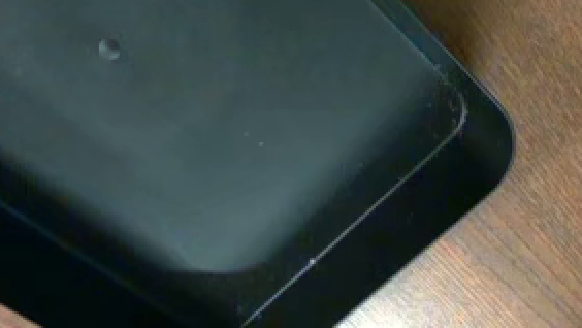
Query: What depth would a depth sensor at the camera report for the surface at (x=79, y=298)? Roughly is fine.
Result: 30cm.
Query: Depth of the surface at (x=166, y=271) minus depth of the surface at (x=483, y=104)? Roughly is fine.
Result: 5cm.
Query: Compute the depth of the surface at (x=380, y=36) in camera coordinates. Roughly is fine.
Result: 27cm.
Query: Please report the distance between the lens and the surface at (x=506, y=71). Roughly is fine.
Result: 27cm.
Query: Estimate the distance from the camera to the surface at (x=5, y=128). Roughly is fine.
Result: 28cm.
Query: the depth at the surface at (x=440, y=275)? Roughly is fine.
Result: 32cm.
